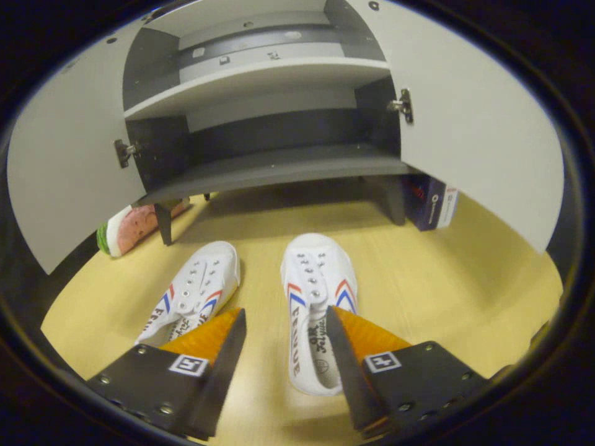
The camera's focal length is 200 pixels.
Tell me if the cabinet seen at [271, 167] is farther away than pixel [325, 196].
No
